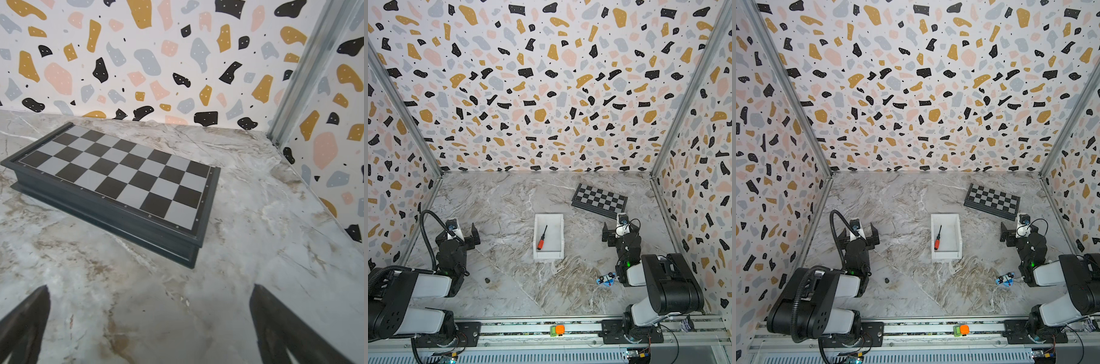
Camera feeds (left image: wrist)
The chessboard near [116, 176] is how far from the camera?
23 centimetres
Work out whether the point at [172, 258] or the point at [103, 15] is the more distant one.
the point at [103, 15]
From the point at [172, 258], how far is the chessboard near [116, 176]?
11 centimetres
